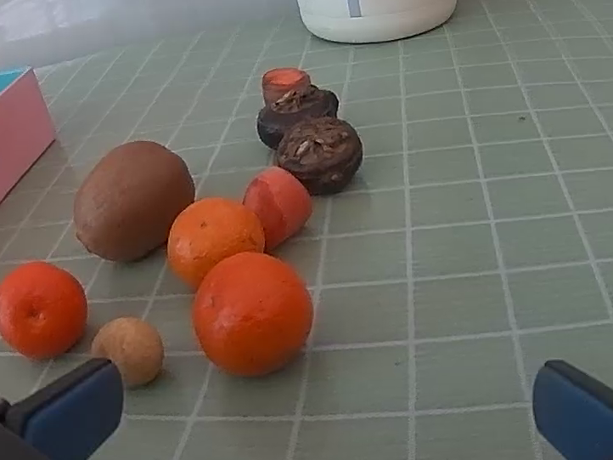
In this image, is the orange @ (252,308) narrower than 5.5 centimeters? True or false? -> true
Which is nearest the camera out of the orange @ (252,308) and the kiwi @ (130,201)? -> the orange
